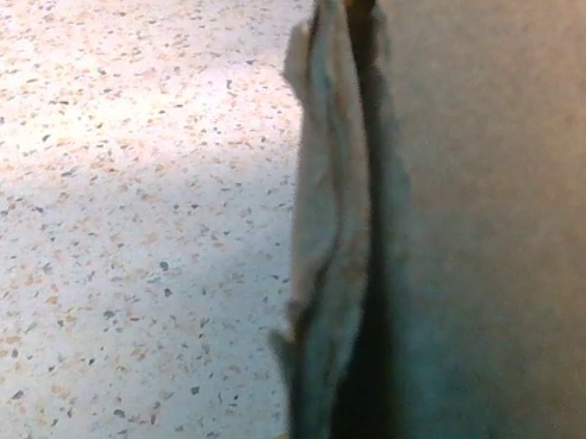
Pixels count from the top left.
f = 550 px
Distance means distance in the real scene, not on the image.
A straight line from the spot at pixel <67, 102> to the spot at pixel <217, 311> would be 14 cm long.
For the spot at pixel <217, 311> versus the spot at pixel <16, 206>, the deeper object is the spot at pixel <16, 206>.
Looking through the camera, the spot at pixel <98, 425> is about 18 cm away.
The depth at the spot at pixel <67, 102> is 27 cm.
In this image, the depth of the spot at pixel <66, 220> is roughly 23 cm.
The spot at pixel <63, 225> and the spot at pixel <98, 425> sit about 9 cm from each other.
